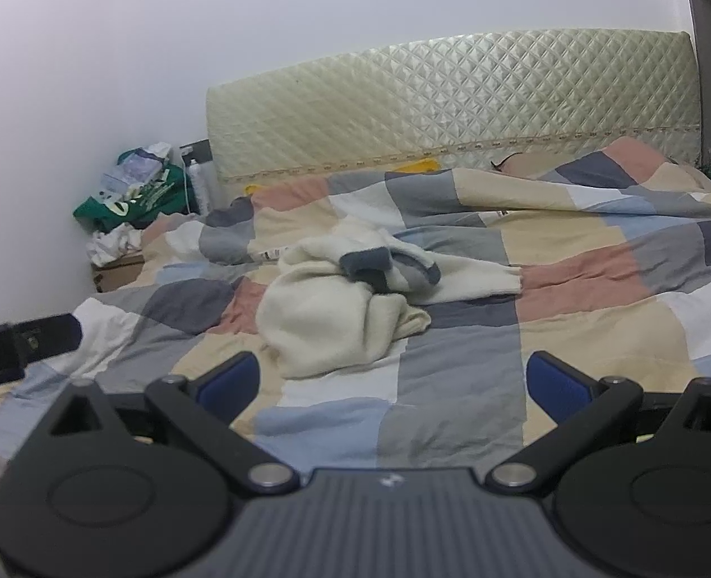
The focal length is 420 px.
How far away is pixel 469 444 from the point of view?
0.404 metres

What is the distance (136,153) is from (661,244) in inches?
66.98

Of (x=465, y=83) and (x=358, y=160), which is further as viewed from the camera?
(x=358, y=160)

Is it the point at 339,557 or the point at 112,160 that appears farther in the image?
the point at 112,160

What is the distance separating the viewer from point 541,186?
83.2 cm

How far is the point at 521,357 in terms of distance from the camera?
497 millimetres

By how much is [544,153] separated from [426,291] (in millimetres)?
796

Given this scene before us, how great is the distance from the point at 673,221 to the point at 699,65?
0.901 meters

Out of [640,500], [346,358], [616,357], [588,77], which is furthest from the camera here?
[588,77]

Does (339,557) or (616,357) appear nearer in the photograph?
(339,557)

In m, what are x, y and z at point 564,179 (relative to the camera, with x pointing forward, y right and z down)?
(0.933, 0.526, -0.272)

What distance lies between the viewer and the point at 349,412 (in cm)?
48.4

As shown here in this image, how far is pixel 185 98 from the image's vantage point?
142.7 centimetres

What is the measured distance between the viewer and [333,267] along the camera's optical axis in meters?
0.657

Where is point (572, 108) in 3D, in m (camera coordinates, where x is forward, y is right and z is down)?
(1.099, 0.682, -0.567)

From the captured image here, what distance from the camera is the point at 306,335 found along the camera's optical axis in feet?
1.919

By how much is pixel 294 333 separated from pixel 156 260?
2.581 ft

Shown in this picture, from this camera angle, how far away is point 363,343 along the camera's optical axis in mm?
555

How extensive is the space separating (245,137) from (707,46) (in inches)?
68.28

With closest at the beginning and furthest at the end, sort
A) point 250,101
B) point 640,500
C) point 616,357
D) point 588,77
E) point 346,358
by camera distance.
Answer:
point 640,500 < point 616,357 < point 346,358 < point 588,77 < point 250,101

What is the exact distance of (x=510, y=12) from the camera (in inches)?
43.16

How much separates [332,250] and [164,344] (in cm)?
37.7

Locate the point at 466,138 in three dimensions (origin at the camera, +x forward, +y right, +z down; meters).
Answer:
(1.226, 0.349, -0.477)
